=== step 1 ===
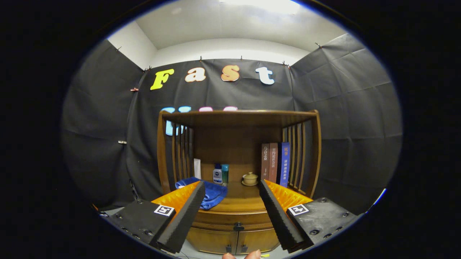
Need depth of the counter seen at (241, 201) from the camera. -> approx. 15.5 in
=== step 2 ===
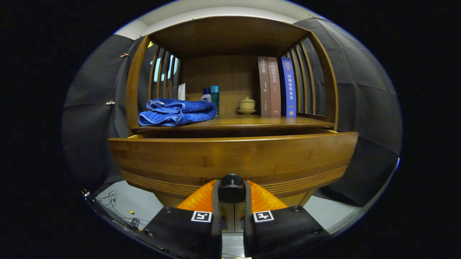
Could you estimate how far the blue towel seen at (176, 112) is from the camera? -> approx. 8.8 in
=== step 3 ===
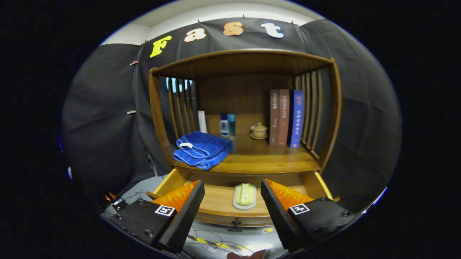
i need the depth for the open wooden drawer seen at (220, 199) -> approx. 13.0 in
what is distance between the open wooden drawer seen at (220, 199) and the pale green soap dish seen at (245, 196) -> approx. 3.5 in
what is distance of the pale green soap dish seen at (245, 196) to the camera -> approx. 12.1 in
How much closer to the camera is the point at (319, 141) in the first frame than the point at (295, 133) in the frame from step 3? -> 4.1 in
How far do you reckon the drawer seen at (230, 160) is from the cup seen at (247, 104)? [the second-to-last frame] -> approx. 13.8 in
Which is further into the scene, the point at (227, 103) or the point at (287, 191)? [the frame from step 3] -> the point at (227, 103)
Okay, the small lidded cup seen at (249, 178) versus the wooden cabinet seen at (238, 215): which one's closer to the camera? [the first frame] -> the wooden cabinet
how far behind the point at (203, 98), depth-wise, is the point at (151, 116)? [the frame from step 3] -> approx. 15.1 in
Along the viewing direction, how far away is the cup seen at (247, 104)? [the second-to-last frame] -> approx. 17.7 in
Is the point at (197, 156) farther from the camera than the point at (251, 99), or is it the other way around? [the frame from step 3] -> the point at (251, 99)
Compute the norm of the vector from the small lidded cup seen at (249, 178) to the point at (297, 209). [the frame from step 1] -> approx. 20.9 in
